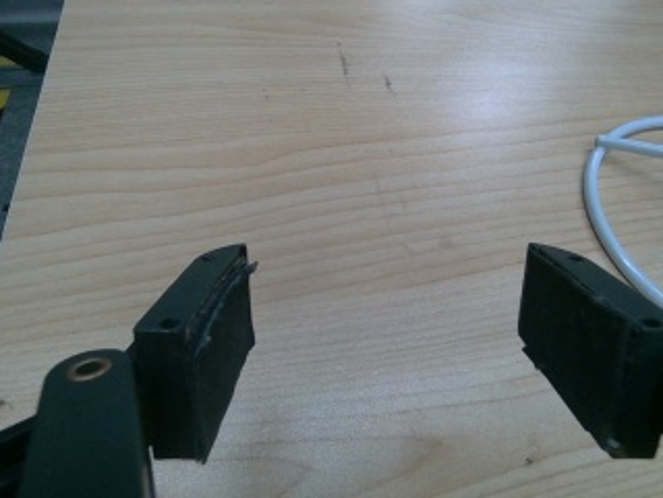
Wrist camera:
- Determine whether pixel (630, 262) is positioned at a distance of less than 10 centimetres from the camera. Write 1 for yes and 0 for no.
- 0
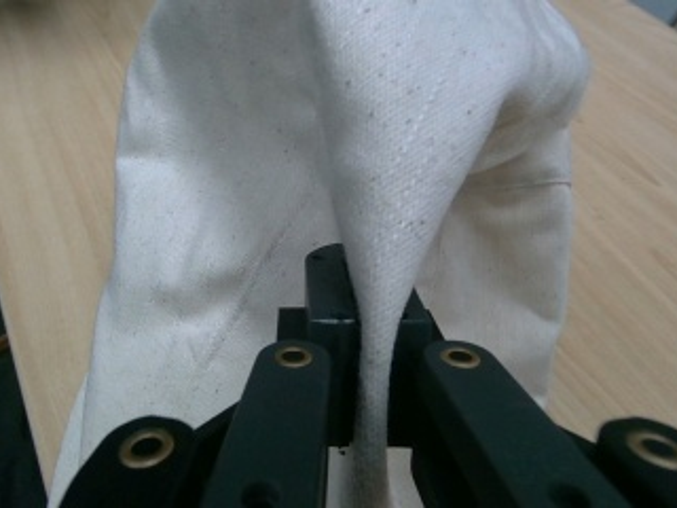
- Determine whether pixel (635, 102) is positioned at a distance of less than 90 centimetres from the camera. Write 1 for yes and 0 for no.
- 1
